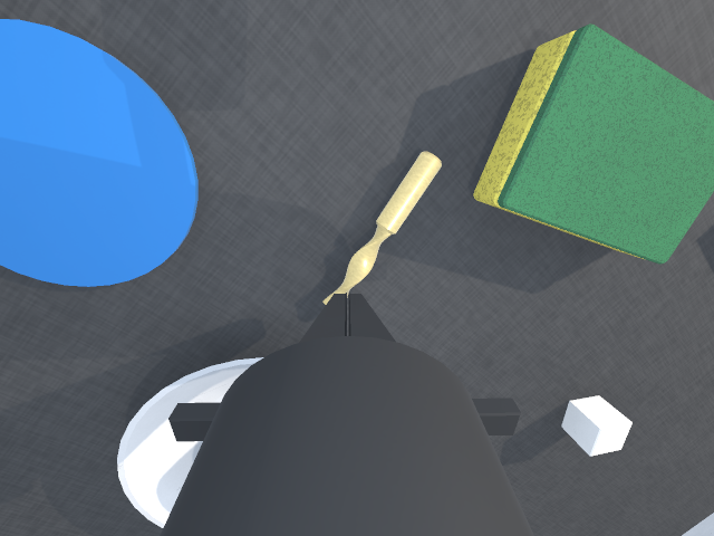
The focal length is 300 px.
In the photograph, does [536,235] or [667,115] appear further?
[536,235]

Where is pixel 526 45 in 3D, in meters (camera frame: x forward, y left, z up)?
(0.139, -0.078, 0.102)

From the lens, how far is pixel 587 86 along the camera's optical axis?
0.404 feet

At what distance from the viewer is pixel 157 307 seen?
15.1 centimetres

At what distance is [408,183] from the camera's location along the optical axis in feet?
0.465

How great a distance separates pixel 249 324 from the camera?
0.536ft

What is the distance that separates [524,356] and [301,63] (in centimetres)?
22.0

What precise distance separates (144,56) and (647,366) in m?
0.371

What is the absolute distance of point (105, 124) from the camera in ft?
0.386

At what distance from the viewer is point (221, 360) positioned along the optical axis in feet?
0.551

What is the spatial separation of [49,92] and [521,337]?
266 millimetres

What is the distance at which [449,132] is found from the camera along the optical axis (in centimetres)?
14.7

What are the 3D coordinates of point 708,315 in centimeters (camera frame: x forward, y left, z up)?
(23.2, -26.9, -3.6)

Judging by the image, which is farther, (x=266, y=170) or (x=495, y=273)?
(x=495, y=273)

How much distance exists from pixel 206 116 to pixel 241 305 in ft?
0.291

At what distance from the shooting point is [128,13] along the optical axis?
0.362 ft

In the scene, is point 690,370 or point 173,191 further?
point 690,370
